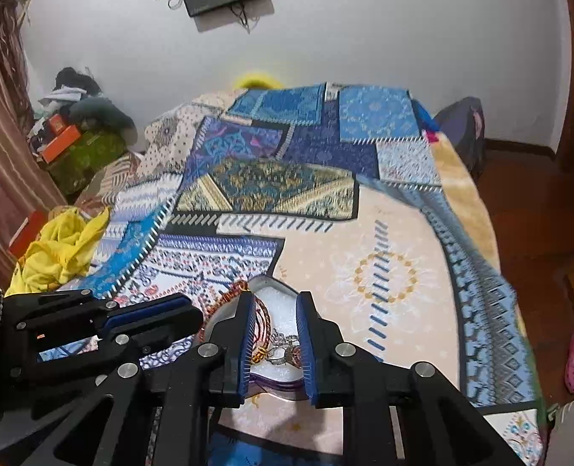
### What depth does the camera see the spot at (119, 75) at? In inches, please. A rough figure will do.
47 inches

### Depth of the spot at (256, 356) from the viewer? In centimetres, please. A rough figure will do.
17 centimetres

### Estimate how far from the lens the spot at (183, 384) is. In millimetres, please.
60 millimetres

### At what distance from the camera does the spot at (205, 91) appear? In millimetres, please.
1297 millimetres

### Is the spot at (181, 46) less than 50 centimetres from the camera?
nope

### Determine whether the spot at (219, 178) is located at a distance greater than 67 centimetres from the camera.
nope

